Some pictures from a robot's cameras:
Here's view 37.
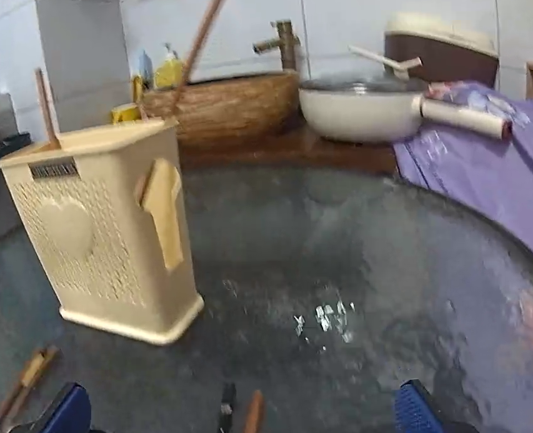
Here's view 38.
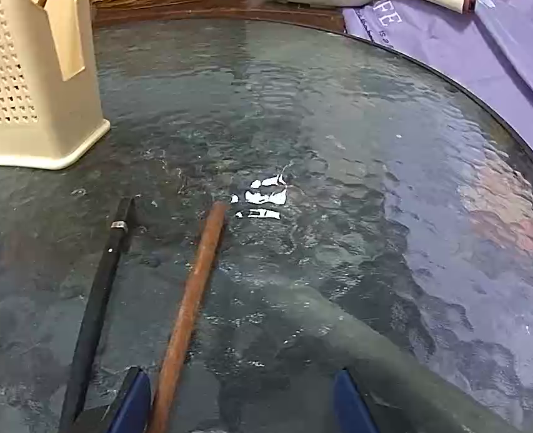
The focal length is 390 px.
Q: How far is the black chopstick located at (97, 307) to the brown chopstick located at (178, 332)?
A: 0.038 meters
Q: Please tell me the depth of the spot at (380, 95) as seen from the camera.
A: 0.330 meters
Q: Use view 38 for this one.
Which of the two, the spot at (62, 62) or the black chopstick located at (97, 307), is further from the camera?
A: the spot at (62, 62)
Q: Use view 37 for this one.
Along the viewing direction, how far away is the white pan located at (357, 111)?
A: 0.702 meters
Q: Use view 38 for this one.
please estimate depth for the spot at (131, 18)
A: 0.636 meters
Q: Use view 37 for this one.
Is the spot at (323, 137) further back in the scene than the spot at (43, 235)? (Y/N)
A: Y
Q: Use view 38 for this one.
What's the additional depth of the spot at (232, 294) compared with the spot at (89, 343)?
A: 0.025 meters
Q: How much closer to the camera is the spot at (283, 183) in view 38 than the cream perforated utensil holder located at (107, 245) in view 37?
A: 0.036 meters
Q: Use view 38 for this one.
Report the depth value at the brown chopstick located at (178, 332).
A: 0.136 meters
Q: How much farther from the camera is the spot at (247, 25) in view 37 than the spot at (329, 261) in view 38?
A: 0.914 meters
